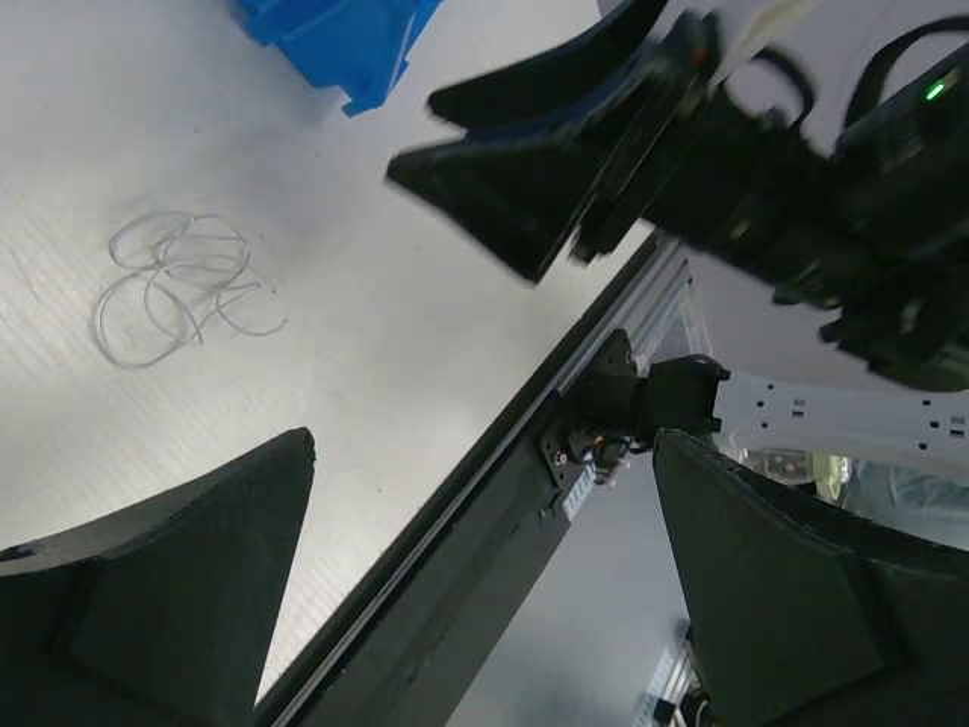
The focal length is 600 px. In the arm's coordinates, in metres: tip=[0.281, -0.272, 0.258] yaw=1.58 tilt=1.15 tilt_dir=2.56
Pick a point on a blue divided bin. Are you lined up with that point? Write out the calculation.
Blue divided bin: pixel (348, 44)
Where the gripper would land, going straight down: (125, 399)
Gap right in the image ≈ 0.092 m
Gap up in the image ≈ 0.194 m
Image right, in the arm's axes = (cos(yaw), sin(yaw)) = (cos(1.58), sin(1.58)) = (-0.009, 1.000)
Image up, in the arm's axes = (-sin(yaw), cos(yaw)) = (-1.000, -0.009)
Move = gap right × image right + gap up × image up = 0.092 × (-0.009, 1.000) + 0.194 × (-1.000, -0.009) = (-0.195, 0.090) m
New position = tip + move = (0.281, -0.272) + (-0.195, 0.090) = (0.086, -0.182) m
Distance to move = √((-0.195)² + 0.090²) = 0.215 m
Lined up (within 0.02 m)? 0.215 ≥ 0.02, so no
